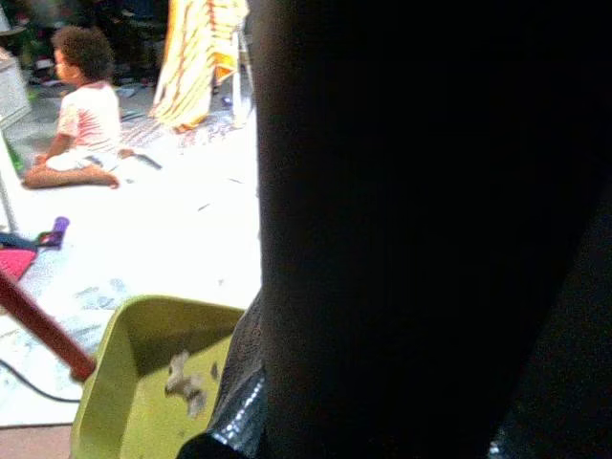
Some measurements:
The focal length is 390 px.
So how far away from us is point column 253, row 410 in this picture?
0.060 metres
Can you estimate how far point column 253, row 410 is from point column 318, row 207?
0.034 metres
I'd like the distance from the camera to point column 195, row 364.
0.611 metres
Find the distance between point column 267, row 433 and the camera.
0.061 metres
For my depth test, please say which of point column 318, row 207 and point column 191, row 367 is the farther object.
Point column 191, row 367
Need the farther of point column 245, row 380 and point column 203, row 282 from the camera.
Point column 203, row 282
dist point column 195, row 364 to point column 245, row 380?
0.605 metres
